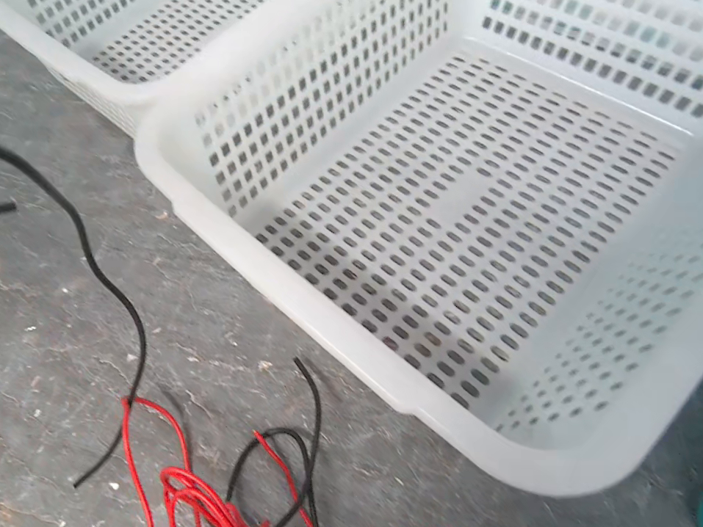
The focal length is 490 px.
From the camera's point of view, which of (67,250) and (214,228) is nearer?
(214,228)

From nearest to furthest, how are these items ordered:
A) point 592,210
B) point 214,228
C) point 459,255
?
point 214,228, point 459,255, point 592,210

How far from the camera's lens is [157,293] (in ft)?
1.073

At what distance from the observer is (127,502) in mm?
254

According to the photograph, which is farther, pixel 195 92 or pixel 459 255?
pixel 459 255

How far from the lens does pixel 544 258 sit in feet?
1.194

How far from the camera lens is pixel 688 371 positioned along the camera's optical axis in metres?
0.215

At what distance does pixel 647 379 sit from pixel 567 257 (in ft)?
0.534

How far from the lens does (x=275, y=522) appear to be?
26.0 centimetres

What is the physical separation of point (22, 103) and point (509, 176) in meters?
0.429

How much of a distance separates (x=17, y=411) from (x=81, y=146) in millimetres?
226

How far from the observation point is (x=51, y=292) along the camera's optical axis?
1.044 ft

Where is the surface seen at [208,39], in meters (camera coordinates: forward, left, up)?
(0.470, 0.140, 0.202)

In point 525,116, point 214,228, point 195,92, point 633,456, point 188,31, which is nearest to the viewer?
point 633,456

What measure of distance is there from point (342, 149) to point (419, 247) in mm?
101

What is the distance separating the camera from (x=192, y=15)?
0.489m

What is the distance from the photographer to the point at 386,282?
0.343 m

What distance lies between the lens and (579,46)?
0.440m

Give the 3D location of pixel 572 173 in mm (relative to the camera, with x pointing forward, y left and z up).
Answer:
(404, -145, 57)

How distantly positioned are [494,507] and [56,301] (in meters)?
0.300

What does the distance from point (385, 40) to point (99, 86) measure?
0.732 feet

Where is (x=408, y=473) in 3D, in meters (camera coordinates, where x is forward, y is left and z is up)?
(0.285, -0.029, -0.109)
